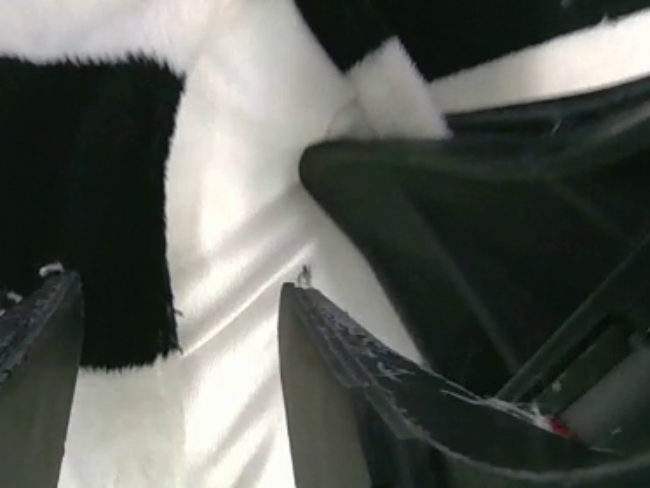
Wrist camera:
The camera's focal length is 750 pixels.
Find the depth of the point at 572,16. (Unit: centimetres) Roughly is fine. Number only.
20
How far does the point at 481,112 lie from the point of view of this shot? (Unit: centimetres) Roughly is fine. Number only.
18
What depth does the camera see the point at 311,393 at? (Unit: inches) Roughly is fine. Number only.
4
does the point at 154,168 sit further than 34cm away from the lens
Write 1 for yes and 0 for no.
0
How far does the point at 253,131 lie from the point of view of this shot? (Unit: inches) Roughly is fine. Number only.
7
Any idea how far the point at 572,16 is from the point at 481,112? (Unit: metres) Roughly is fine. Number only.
0.04
